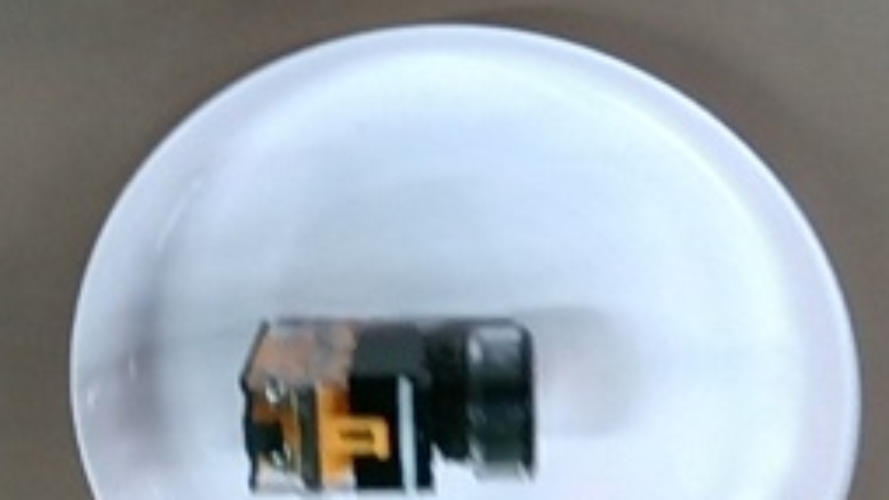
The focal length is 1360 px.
Side to side, the width of the switch is about 3.9 cm.
From one end to the other, the switch is roughly 6.4 cm.
The switch is at a depth of 30.0 cm.
